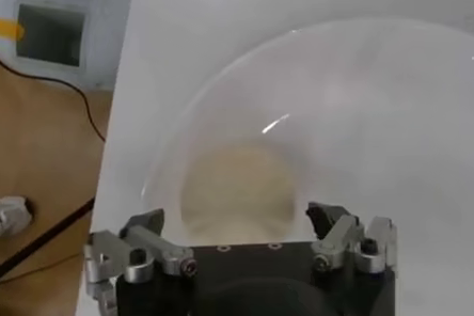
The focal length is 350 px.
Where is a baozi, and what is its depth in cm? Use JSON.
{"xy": [235, 189], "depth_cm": 25.1}
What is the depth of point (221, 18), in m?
0.268
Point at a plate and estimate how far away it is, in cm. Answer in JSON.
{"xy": [408, 90], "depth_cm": 24.4}
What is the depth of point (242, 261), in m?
0.153
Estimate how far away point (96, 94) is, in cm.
106.1
